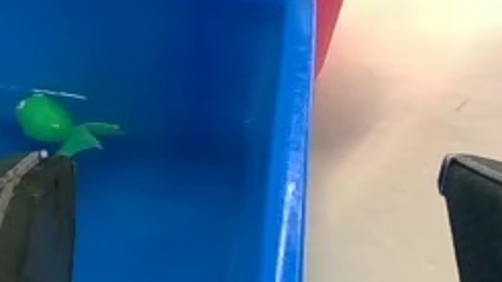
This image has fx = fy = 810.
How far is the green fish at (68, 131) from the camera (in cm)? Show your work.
Actual size: about 3.3 cm
Opposite edges: (17, 109), (101, 146)
Size in pixels = sqrt((101 - 17)^2 + (146 - 109)^2) = 92 px
Distance from the camera = focal length * actual size / size in pixels = 810 * 3.3 / 92 = 29.1 cm
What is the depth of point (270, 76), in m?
0.264
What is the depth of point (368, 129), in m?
0.358
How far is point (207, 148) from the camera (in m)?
0.299
